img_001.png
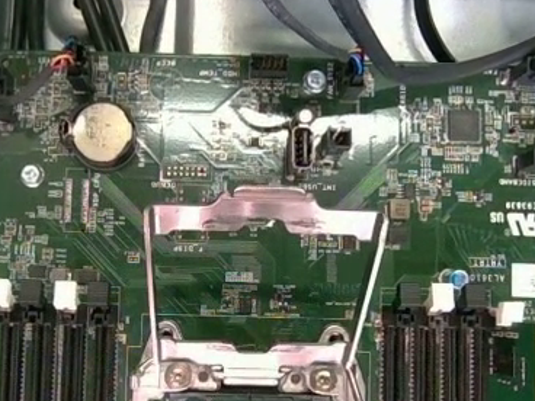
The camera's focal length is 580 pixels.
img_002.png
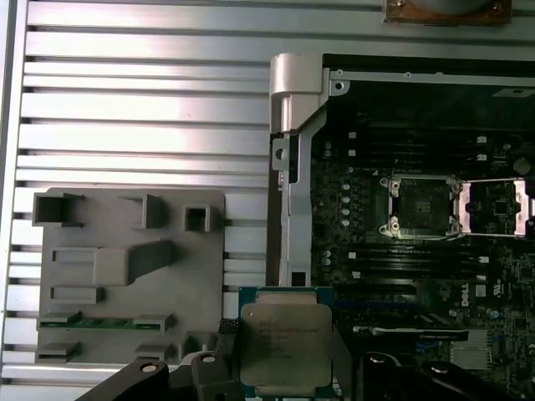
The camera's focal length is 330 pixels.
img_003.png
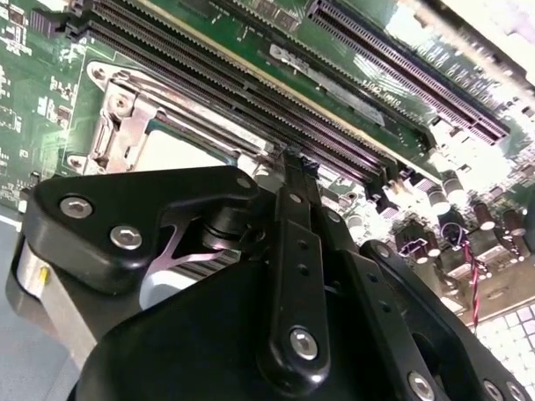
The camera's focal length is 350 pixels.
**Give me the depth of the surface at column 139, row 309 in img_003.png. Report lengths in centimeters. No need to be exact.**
approximately 7 cm

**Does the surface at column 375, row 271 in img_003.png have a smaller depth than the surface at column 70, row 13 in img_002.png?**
yep

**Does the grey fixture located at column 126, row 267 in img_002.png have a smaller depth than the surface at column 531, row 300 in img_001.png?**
nope

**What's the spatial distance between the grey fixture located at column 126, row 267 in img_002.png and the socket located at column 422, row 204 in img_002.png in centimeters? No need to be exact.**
approximately 32 cm

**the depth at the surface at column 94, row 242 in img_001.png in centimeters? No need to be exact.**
approximately 19 cm

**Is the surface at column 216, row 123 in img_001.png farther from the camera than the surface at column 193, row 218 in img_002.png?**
nope

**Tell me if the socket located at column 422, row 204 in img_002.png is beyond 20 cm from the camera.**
yep

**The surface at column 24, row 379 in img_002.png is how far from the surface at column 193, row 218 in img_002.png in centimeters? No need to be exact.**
approximately 29 cm

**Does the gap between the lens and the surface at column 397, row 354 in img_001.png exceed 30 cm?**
nope

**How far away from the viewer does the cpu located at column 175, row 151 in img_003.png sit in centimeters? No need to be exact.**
approximately 16 cm

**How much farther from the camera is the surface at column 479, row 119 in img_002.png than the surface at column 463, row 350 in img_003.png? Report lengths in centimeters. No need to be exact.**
27 cm

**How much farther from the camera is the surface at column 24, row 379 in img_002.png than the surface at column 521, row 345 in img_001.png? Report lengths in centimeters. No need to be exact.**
22 cm

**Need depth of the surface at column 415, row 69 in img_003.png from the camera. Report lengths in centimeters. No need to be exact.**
approximately 12 cm

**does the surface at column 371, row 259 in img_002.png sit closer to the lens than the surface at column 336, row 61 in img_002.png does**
nope

